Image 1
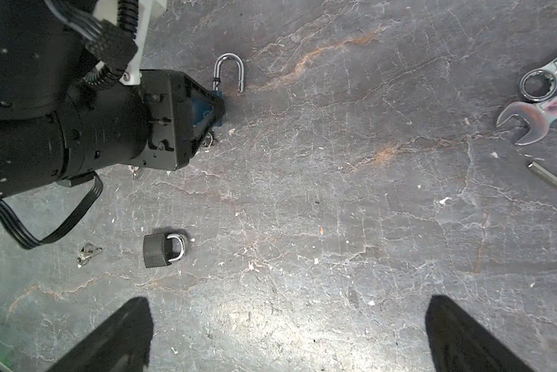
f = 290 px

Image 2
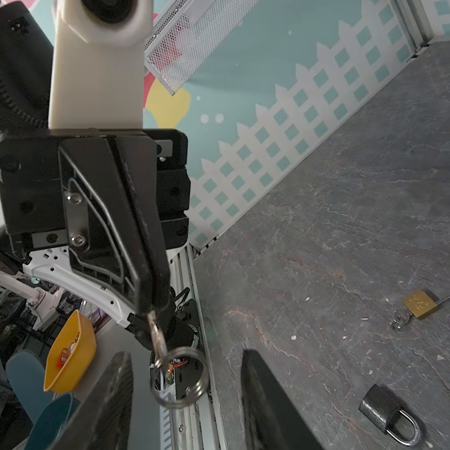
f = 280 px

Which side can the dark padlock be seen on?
Right

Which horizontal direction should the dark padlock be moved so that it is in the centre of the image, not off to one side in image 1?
Right

